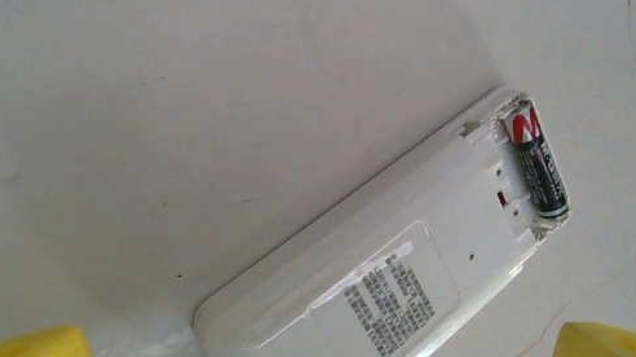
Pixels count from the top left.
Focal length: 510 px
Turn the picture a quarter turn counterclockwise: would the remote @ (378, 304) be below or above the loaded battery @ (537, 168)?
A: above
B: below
B

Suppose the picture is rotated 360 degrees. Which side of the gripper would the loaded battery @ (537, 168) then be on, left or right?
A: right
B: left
A

